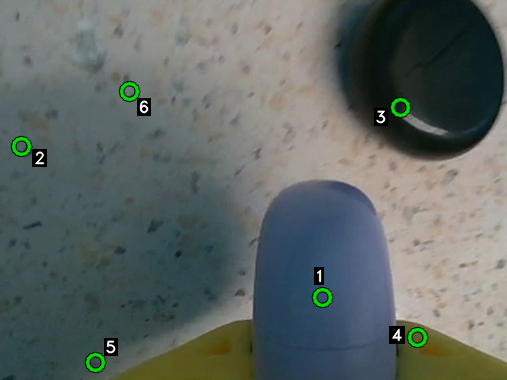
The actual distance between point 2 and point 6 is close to 24 millimetres.
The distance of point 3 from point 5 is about 91 millimetres.
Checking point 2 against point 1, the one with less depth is point 1.
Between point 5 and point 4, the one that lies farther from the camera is point 5.
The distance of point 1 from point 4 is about 24 millimetres.
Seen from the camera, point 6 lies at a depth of 117 millimetres.
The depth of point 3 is 124 millimetres.
